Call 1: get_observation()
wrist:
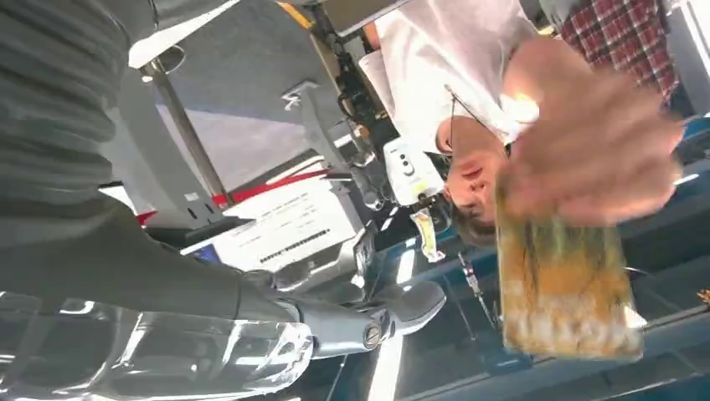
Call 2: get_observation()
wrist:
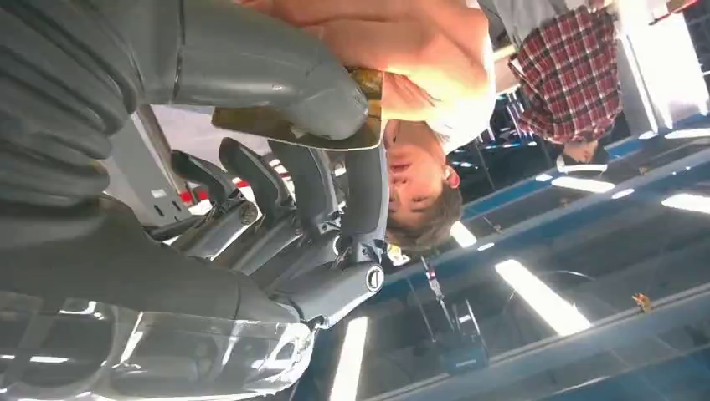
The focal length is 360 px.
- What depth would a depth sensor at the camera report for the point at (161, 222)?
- Roughly 1.25 m.
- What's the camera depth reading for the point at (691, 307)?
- Looks like 1.99 m.
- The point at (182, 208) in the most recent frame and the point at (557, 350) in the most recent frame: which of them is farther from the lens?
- My answer is the point at (557, 350) in the most recent frame.
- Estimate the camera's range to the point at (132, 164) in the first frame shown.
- It's about 1.28 m away.
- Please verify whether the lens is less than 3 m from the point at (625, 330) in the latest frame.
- yep
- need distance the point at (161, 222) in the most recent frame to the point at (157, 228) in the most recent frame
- ~0.03 m
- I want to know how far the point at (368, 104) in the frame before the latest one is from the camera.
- The camera is 2.10 m from the point at (368, 104) in the frame before the latest one.
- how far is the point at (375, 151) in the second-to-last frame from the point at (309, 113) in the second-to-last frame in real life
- Somewhere around 1.91 m.
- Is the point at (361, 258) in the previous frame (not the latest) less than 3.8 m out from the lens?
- nope
